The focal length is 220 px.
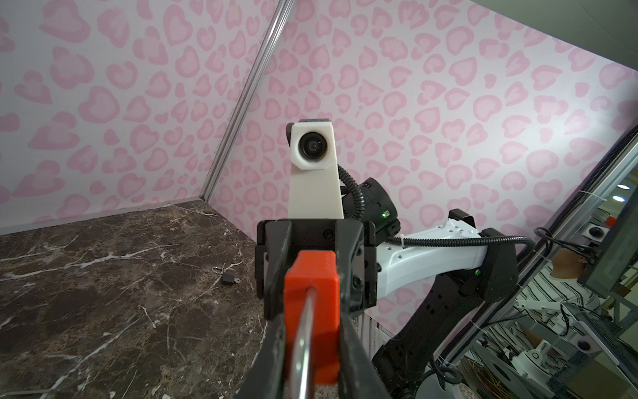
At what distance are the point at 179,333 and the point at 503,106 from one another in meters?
0.955

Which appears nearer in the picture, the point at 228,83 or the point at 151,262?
the point at 151,262

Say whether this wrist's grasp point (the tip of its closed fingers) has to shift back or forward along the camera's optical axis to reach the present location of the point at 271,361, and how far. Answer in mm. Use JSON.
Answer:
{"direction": "back", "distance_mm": 27}

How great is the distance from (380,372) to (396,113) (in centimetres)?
65.0

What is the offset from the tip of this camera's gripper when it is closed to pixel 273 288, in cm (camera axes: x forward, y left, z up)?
(1.9, 1.8, 0.9)

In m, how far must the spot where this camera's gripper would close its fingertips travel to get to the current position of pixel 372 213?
0.181

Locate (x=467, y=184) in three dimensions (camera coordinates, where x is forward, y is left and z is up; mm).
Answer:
(678, -479, 41)

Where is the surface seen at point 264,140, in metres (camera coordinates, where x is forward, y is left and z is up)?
(0.836, 0.171, 0.205)

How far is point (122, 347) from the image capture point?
1.168ft

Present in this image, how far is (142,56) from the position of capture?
1.588 ft

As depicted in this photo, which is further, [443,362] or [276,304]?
[443,362]

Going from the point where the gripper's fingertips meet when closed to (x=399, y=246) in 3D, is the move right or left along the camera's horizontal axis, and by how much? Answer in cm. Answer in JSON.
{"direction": "right", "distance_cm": 12.4}

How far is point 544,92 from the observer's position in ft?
1.990

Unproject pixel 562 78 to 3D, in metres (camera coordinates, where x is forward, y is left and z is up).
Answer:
(0.594, -0.672, 0.301)

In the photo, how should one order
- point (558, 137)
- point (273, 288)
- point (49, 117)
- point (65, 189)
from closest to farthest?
1. point (273, 288)
2. point (49, 117)
3. point (65, 189)
4. point (558, 137)

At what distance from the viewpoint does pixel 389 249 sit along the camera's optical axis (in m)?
0.302

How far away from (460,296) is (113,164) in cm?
77.5

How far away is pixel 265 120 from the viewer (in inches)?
32.46

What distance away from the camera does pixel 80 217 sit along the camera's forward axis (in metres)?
0.510

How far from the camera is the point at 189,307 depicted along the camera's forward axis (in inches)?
18.57

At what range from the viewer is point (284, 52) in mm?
774

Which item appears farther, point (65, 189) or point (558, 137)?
point (558, 137)

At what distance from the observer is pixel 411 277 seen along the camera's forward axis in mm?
306

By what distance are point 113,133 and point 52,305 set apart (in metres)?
0.341

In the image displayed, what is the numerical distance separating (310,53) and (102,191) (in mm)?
709

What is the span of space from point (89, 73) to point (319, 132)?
0.525 metres

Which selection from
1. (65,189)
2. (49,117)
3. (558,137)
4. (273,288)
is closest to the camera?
(273,288)
